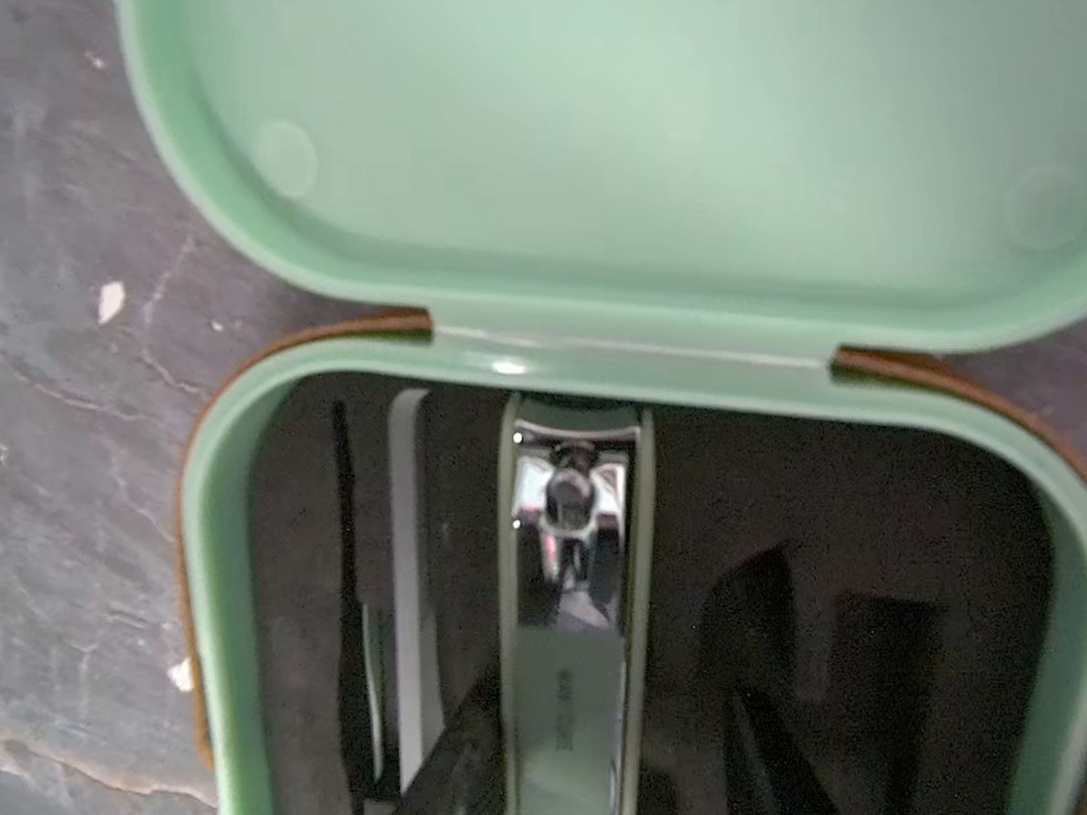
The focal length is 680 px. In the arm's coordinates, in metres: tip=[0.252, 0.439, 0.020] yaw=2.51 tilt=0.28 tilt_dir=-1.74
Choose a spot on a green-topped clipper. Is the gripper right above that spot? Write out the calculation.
Green-topped clipper: pixel (575, 615)
Where the gripper would land: (624, 751)
Offset right in the picture ≈ -0.005 m
Offset up in the picture ≈ 0.024 m
Picture right, in the arm's axes = (cos(yaw), sin(yaw)) = (cos(2.51), sin(2.51)) = (-0.807, 0.590)
Picture up, in the arm's axes = (-sin(yaw), cos(yaw)) = (-0.590, -0.807)
Move = offset right · picture right + offset up · picture up = -0.005 · (-0.807, 0.590) + 0.024 · (-0.590, -0.807) = (-0.010, -0.022) m
Goal = tip + move = (0.252, 0.439) + (-0.010, -0.022) = (0.242, 0.417) m
Length of the move = √((-0.010)² + (-0.022)²) = 0.024 m
Lined up (within 0.02 m)? 0.024 ≥ 0.02, so no
